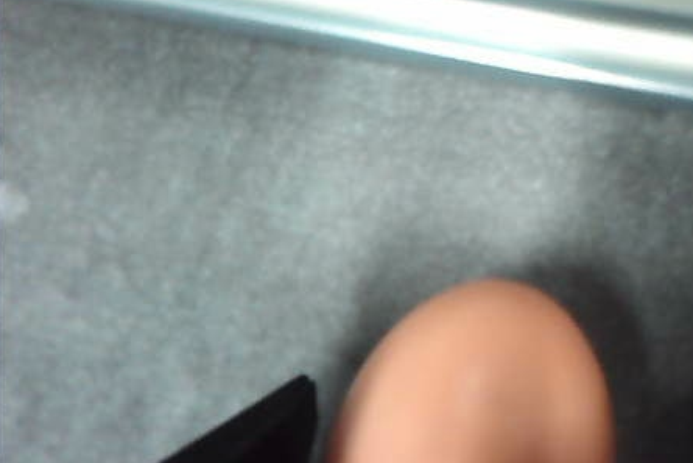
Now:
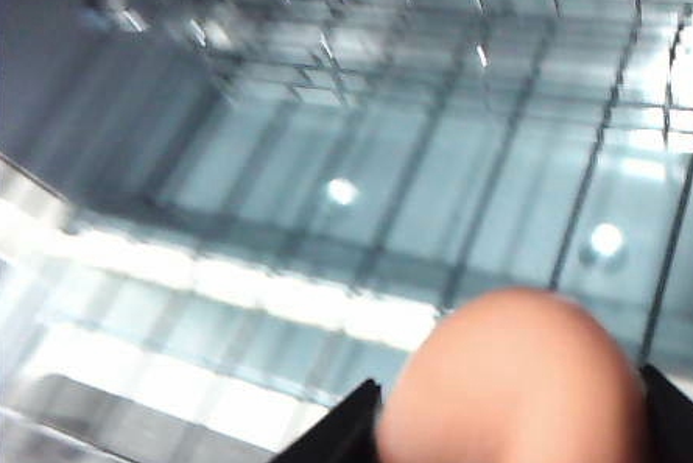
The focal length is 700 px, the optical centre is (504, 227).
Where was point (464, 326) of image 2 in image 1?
moved
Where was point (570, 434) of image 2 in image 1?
moved
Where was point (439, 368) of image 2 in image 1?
moved
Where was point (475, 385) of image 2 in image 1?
moved
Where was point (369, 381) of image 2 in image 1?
on the gripper
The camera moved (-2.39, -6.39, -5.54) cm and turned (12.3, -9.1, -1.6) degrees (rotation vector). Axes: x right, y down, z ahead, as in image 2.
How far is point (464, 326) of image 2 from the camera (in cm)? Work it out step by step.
Same point in image 1: it moved, so can't triangulate
Estimated depth ≈ 10.3 cm
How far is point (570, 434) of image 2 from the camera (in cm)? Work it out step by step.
Same point in image 1: it moved, so can't triangulate
Estimated depth ≈ 8.8 cm
